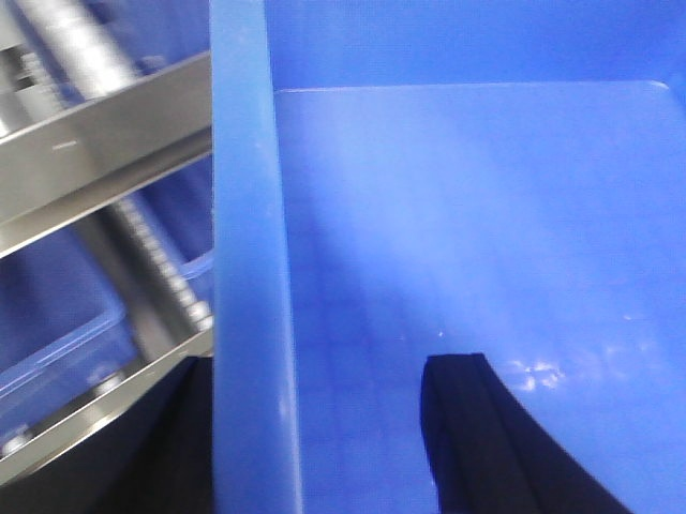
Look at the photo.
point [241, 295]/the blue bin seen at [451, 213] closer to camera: point [241, 295]
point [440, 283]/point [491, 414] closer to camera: point [491, 414]
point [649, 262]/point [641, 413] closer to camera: point [641, 413]
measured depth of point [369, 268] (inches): 11.2
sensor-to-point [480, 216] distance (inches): 12.2
